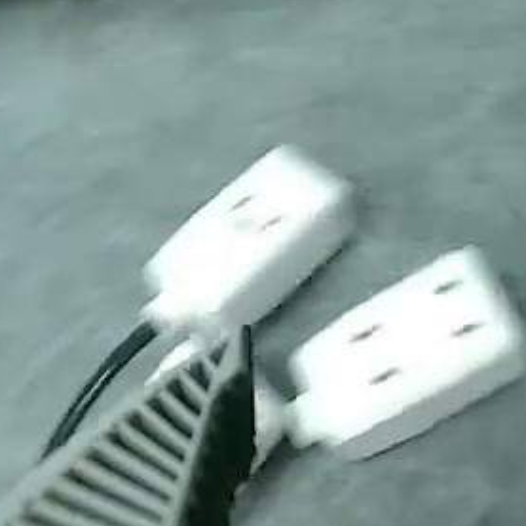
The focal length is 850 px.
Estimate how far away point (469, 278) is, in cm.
20.6
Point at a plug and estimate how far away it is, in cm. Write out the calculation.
Location: (428, 346)
Endpoints: (362, 304), (432, 424)
Apparent size = √((432 - 362)² + (424 - 304)²) = 139 px
Physical size ≈ 3.3 cm
Distance = focal length × physical size / apparent size = 850 × 3.3 / 139 = 20.2 cm
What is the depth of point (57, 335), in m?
0.26
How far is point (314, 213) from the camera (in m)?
0.23
